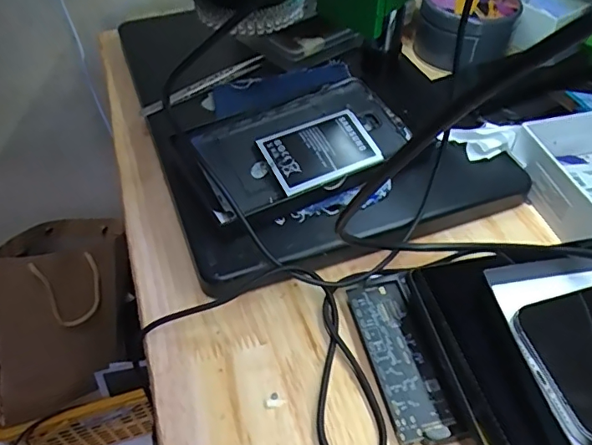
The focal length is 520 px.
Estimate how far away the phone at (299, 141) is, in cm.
38.0
